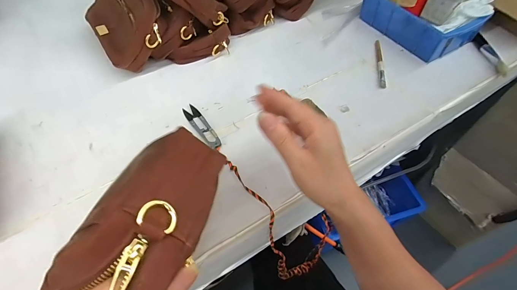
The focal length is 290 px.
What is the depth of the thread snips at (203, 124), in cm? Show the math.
Edges: (183, 108), (216, 148)
Physical size across the view ~ 7.8 cm
Size in the image = sqrt((216 - 183)**2 + (148 - 108)**2) = 52 px
Distance from the camera = focal length * physical size / size in the image = 290 * 7.8 / 52 = 43.5 cm
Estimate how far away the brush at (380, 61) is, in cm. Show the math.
Edges: (377, 40), (383, 88)
Physical size across the view ~ 9.0 cm
Size in the image = sqrt((383 - 377)**2 + (88 - 40)**2) = 48 px
Distance from the camera = focal length * physical size / size in the image = 290 * 9.0 / 48 = 54.4 cm
